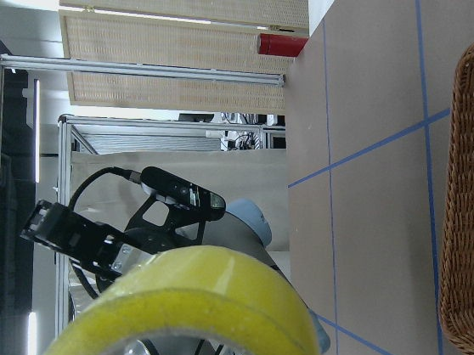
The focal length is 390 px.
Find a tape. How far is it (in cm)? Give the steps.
Position in the image: (206, 292)
Edges: (68, 326), (313, 326)
Size in the image = 313 - 68 = 245 px
True size ~ 7.0 cm
Depth = focal length * true size / size in the image = 390 * 7.0 / 245 = 11.1 cm
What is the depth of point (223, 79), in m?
1.351
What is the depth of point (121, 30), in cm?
166.8
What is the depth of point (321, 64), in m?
1.057
